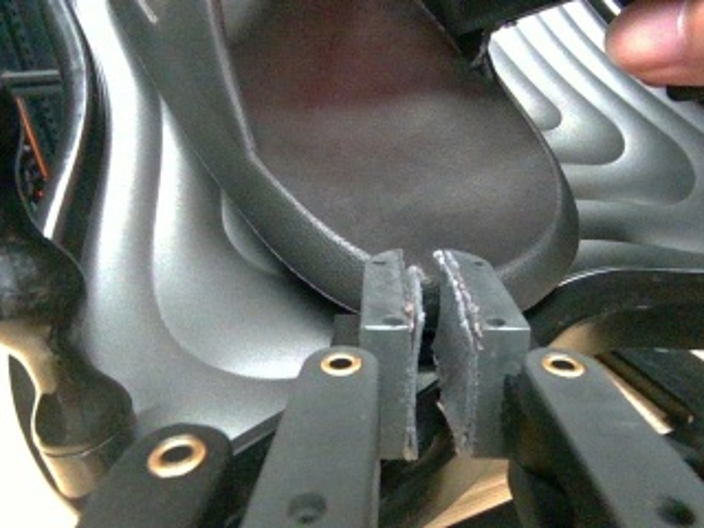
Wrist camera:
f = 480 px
> What's the distance from my viewpoint to the spot at pixel 489,258?
9.6 cm.
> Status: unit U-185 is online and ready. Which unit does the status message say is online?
U-185
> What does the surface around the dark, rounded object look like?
It is a silvery-grey surface with flowing, wave-like contours.
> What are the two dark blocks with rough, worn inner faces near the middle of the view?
The gripper's jaw tips
> Taking the spot at pixel 434,317 as the closer one, how much farther is the spot at pixel 685,256?
5.4 cm.
> Quick check: how far is the spot seen at 680,199 from the spot seen at 394,141?
11.7 cm.
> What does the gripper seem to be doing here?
Reaching for the rim of a dark, rounded object
